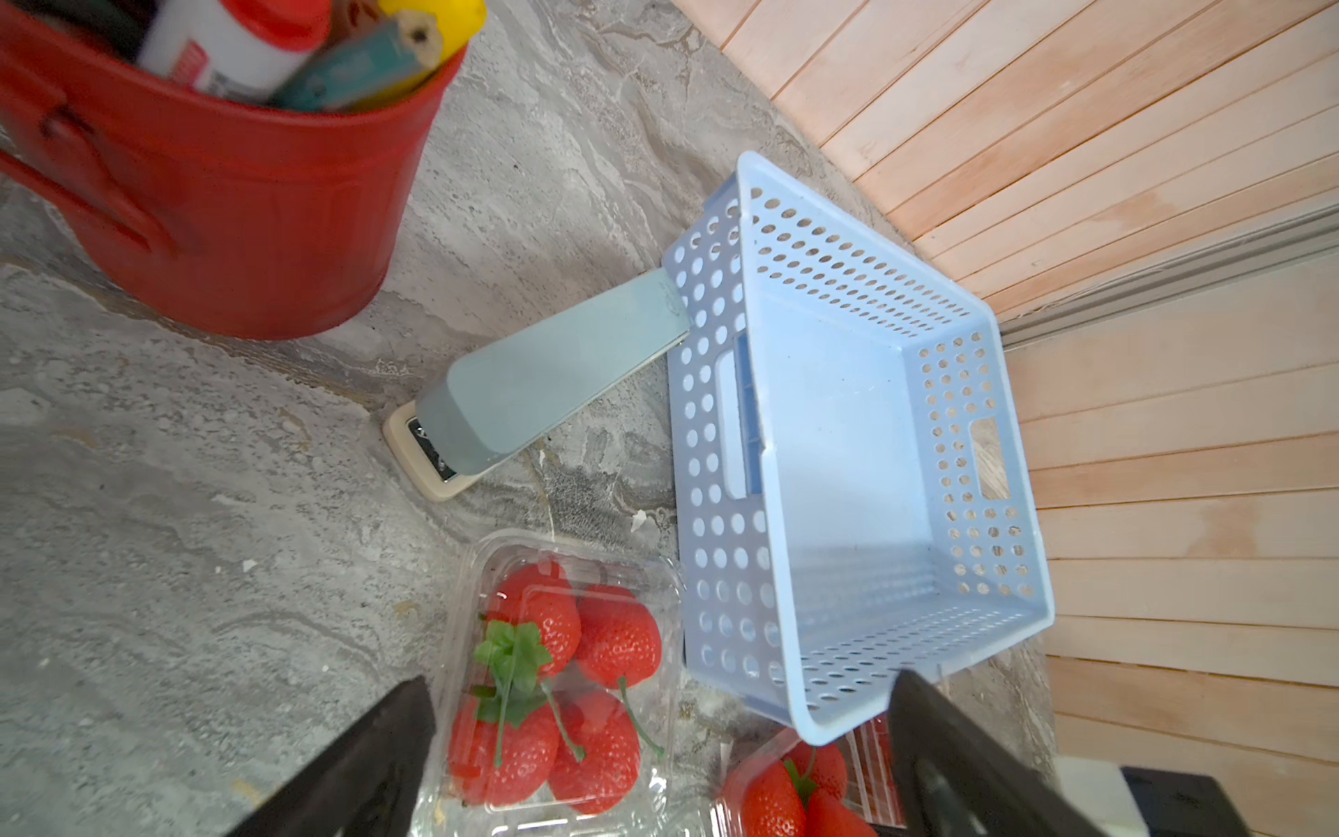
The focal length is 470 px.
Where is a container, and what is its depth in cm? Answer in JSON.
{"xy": [862, 559], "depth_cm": 36.5}
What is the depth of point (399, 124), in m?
0.102
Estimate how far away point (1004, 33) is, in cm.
39.3
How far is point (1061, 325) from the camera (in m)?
0.690
